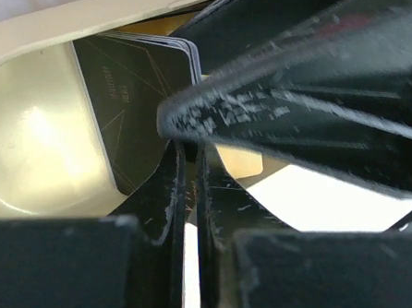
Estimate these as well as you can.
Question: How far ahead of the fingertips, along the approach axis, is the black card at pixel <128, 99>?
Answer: ~1.8 cm

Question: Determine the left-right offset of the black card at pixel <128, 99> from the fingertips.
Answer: 2.5 cm left

